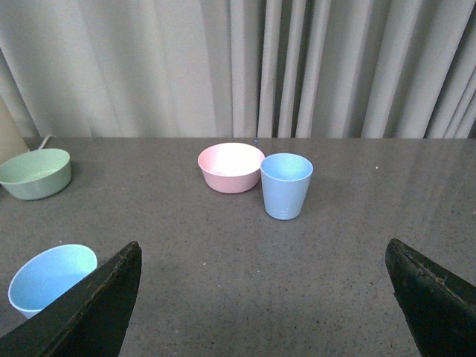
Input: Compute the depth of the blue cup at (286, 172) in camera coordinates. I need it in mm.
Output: Around 478 mm.
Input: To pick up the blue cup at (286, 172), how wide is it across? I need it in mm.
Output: Approximately 65 mm.
